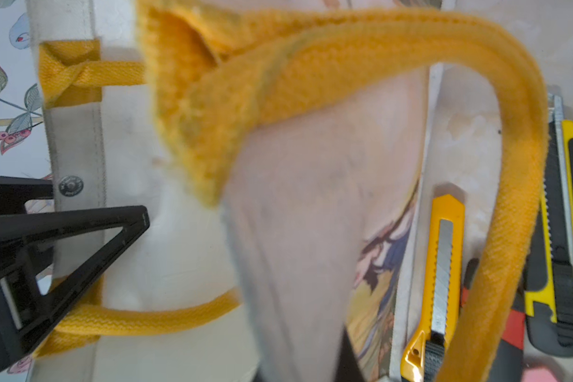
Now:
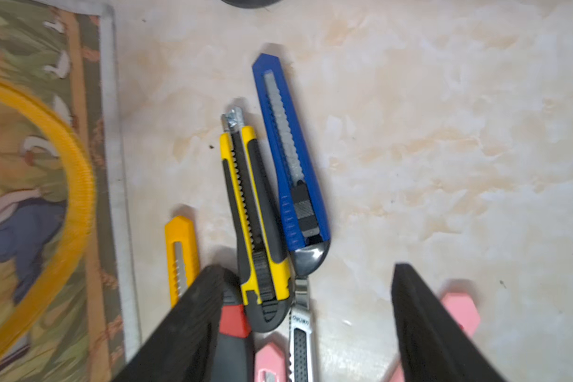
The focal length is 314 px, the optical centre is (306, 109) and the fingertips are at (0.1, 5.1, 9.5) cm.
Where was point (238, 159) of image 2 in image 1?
[548, 155]
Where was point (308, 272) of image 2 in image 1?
out of view
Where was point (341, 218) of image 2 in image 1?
out of view
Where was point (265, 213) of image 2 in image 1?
out of view
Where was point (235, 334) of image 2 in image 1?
[513, 342]
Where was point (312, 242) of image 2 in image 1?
out of view
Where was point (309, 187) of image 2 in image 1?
out of view
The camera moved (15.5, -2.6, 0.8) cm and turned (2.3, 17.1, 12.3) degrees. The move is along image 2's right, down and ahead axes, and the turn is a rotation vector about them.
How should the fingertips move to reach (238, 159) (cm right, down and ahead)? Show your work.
In image 1: (548, 155)
Lens distortion: small
With the camera's turn undone = (548, 155) rotated by (-2.3, -17.1, -12.3) degrees = (429, 124)
Parallax in x = 429 - 238 = 191 px
Pixels from centre = 429 - 306 = 123 px
Depth = (focal length * move right - pixels from centre * move ahead) / parallax = (314 * 15.5 - 123 * 0.8) / 191 = (4867 - 98.4) / 191 = 4768.6 / 191 = 25.0 cm
Right of the camera ≈ -5.4 cm
Down from the camera ≈ 3.7 cm
From the fingertips = (right, down, depth) - fingertips = (-5.4, 3.7, 25.0) - (0.1, 5.1, 9.5) = (-5.5, -1.4, 15.5) cm
Would closing now pinch that exact spot? no
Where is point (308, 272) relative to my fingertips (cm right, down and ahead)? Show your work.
In image 1: out of view, so can't triangulate
Depth ≈ 23.2 cm
Right of the camera ≈ 0.1 cm
Down from the camera ≈ 11.2 cm
From the fingertips = (right, down, depth) - fingertips = (0.1, 11.2, 23.2) - (0.1, 5.1, 9.5) = (0.0, 6.1, 13.7) cm
Would closing now pinch that exact spot? no
